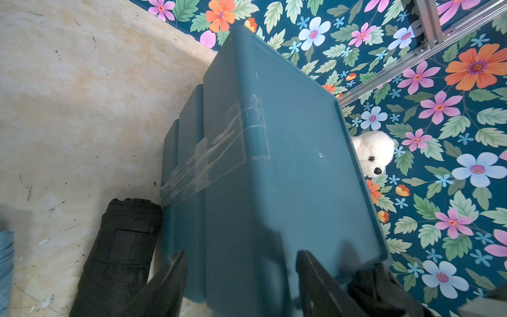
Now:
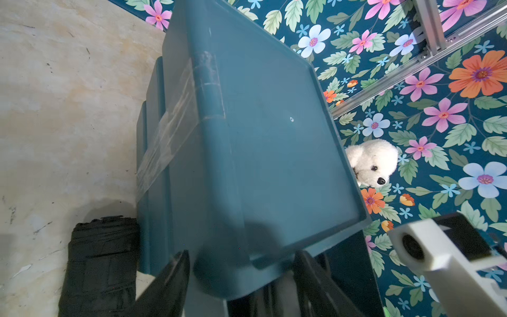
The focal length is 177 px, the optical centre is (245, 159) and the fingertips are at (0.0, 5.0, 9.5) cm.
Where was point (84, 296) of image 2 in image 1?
[108, 264]
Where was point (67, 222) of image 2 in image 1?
[80, 201]
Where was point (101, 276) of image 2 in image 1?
[125, 250]
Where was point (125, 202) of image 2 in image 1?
[133, 185]
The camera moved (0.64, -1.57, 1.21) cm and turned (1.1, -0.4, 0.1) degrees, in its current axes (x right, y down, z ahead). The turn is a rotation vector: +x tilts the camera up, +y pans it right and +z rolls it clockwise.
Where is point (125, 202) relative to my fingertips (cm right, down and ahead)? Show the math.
In image 1: (133, 185)
Lens distortion: small
Without the rotation = (133, 185) rotated by (-1.1, 0.4, -0.1) degrees = (134, 189)
Disparity in y = 189 - 202 = -13 px
Pixels from centre = 189 - 159 = 30 px
Depth = (focal length * move down - pixels from centre * move ahead) / disparity = (177 * (-1.57) - 30 * 1.21) / (-13) = (-277.89 - 36.3) / (-13) = -314.19 / (-13) = 24.2 cm
Right of the camera: about -16.5 cm
Down from the camera: about 5.5 cm
From the fingertips = (right, down, depth) - fingertips = (-16.5, 5.5, 24.2) - (0.0, 5.0, 9.5) = (-16.5, 0.5, 14.7) cm
If I closed now, would that point be between the fingertips? no
